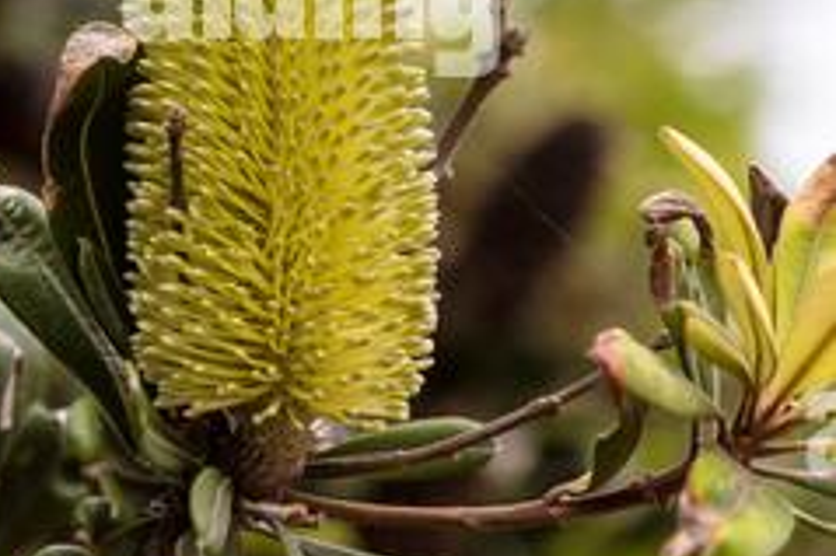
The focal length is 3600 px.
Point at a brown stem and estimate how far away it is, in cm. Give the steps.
Pixel: (505, 512)
Edges: (295, 501), (676, 491)
Apparent size = √((676 - 295)² + (501 - 491)²) = 381 px
True size ≈ 6.7 cm
Depth = focal length · true size / apparent size = 3600 · 6.7 / 381 = 63.3 cm
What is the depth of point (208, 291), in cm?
62.8
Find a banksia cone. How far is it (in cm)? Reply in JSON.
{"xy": [271, 113], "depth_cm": 63.0}
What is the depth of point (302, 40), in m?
0.63
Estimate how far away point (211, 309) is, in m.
0.62
